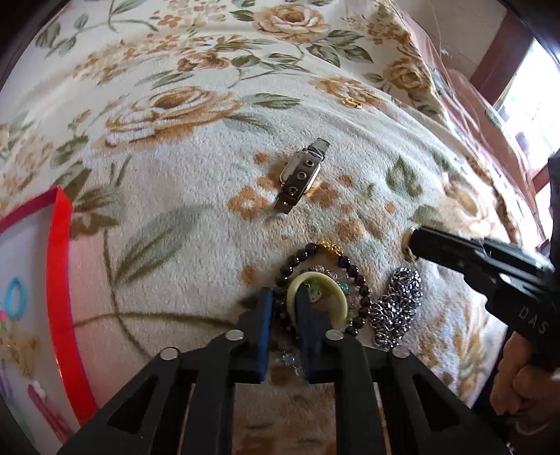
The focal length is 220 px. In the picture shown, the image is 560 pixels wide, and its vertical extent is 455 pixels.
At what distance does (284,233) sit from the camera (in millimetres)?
142

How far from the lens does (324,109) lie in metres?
0.22

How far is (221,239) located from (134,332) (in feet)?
0.26

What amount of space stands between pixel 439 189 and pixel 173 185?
276mm

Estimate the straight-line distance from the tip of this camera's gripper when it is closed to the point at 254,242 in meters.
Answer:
0.04

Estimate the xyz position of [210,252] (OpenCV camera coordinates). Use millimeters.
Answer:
(-45, 8, 125)

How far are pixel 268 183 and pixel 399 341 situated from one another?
14.5 cm

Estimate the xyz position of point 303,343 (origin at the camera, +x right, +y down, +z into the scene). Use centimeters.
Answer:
(0.8, 4.1, 7.9)

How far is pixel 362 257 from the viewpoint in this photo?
0.470 ft

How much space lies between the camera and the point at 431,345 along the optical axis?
0.11 metres

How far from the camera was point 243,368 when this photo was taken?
65 millimetres

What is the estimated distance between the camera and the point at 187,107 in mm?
175

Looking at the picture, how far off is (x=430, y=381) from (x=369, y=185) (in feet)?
0.53

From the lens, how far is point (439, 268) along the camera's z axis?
0.489 feet

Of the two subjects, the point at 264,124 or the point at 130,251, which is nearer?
the point at 130,251

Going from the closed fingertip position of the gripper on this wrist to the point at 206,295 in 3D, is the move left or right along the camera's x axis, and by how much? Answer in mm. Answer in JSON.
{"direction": "left", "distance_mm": 43}

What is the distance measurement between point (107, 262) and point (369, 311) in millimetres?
173

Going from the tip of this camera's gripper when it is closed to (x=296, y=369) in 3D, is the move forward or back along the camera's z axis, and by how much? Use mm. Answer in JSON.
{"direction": "back", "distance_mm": 30}

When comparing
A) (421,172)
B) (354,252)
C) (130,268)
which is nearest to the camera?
(130,268)

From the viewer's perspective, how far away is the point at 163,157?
0.15 meters

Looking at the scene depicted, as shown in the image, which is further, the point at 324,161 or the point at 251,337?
the point at 324,161

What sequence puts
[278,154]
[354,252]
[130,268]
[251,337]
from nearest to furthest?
[251,337] < [130,268] < [354,252] < [278,154]

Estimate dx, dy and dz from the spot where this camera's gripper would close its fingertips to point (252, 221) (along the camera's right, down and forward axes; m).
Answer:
(-0.020, -0.047, 0.010)

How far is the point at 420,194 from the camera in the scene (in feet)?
0.62

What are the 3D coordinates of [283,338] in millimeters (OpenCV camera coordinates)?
(0, 54, 109)

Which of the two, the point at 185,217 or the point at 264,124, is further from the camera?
the point at 264,124

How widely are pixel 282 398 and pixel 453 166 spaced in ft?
1.17
